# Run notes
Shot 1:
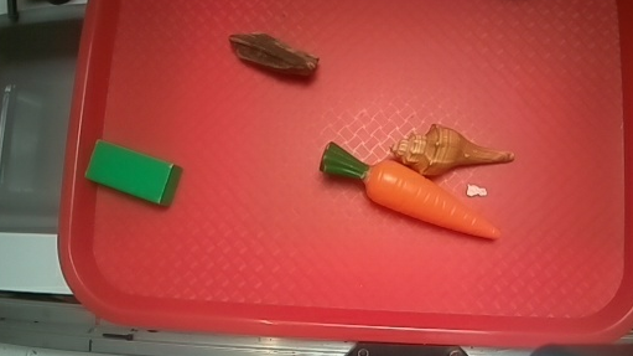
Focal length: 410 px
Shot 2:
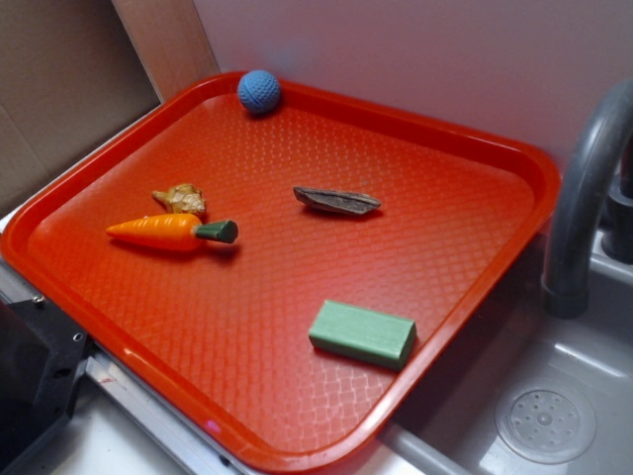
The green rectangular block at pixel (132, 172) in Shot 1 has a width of 3.1 cm.
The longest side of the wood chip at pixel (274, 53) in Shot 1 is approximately 6.9 cm.
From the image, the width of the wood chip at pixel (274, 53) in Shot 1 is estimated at 2.3 cm.
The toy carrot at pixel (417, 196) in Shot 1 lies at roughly 27.4 cm from the camera.
